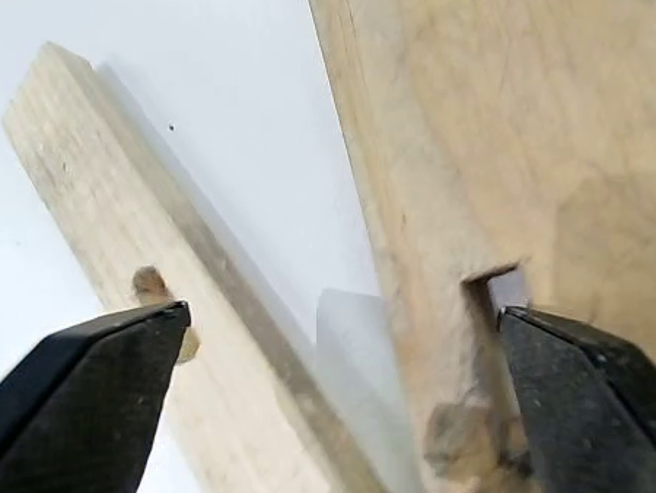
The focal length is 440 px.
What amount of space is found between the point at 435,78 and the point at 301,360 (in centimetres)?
8.8

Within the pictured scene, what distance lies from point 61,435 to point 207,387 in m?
0.067

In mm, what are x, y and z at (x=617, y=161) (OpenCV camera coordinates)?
(61, -18, 92)

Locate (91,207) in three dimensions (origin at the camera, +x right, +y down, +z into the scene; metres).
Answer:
(-0.078, -0.012, 0.154)

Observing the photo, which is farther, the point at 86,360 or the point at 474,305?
the point at 474,305

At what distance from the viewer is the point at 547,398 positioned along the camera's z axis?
0.072 metres

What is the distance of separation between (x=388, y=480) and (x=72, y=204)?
0.136 m

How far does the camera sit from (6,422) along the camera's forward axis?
55 millimetres

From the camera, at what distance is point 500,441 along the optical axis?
8.7cm

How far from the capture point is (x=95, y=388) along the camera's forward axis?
68mm

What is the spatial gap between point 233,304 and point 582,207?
9.4 cm

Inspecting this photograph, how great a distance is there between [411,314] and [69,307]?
5.49 inches

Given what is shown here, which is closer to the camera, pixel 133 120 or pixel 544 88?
pixel 544 88

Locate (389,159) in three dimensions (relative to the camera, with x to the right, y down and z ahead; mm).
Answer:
(15, -21, 109)

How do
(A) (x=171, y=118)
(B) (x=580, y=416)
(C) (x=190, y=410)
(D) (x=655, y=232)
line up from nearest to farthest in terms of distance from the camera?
(B) (x=580, y=416) → (D) (x=655, y=232) → (C) (x=190, y=410) → (A) (x=171, y=118)

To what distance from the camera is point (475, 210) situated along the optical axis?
3.92 inches

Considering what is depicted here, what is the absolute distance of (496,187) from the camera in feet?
0.326

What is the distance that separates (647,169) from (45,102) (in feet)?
0.619

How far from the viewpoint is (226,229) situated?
160 mm

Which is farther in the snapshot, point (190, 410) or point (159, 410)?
point (190, 410)

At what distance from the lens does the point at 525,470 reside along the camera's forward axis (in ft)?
0.281

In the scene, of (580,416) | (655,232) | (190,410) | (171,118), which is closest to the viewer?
(580,416)

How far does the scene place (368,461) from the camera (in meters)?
0.121
